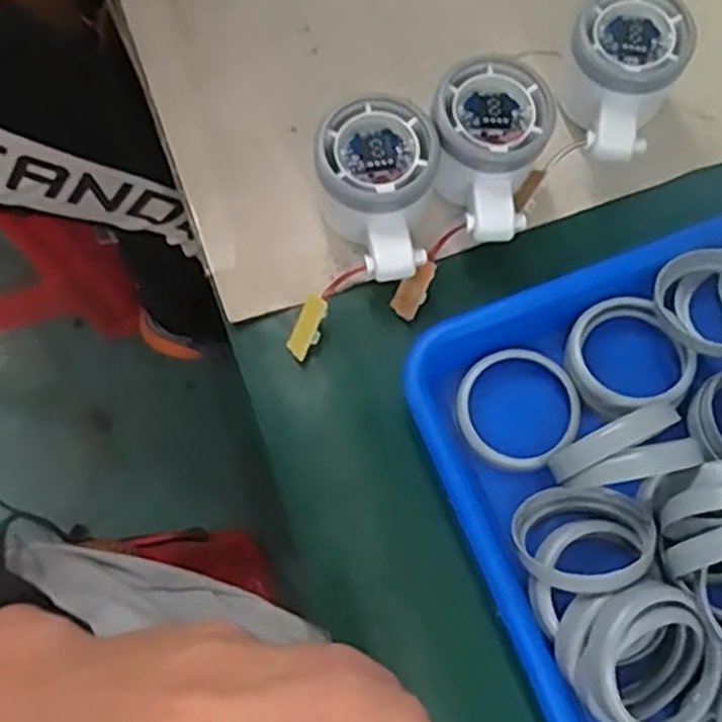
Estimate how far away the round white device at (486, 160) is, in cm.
36.6
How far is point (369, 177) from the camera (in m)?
0.332
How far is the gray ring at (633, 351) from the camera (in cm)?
34.9
